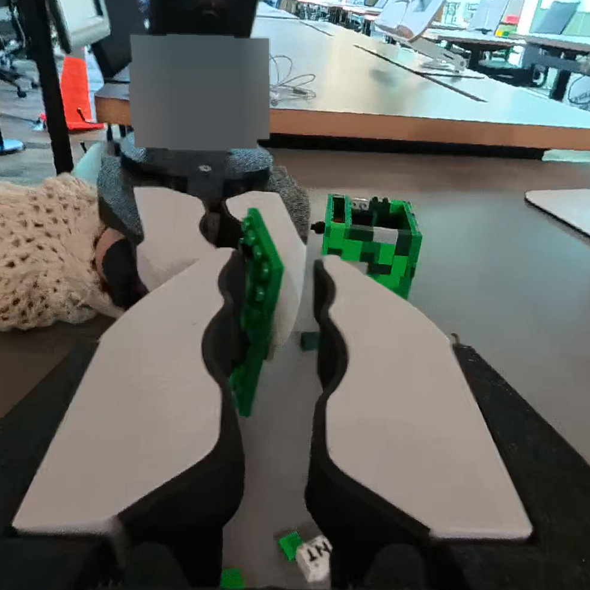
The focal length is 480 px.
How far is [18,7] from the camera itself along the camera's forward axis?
391.2 cm

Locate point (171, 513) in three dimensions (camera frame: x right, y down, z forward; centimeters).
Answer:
(-1.7, 3.0, 6.5)

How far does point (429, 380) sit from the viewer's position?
0.09m

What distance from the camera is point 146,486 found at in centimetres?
6.6

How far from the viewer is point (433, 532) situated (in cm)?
6.3

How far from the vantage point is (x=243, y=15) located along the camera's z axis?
0.674 feet

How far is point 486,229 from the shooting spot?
47.1cm

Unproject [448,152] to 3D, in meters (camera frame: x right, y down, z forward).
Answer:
(0.218, -0.205, 0.707)

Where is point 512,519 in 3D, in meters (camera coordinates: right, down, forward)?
(0.028, 0.030, 0.065)

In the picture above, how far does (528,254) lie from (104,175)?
365 mm

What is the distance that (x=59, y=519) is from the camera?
0.203 ft

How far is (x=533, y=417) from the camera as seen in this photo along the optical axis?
0.263ft

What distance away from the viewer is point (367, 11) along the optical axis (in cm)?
478.8
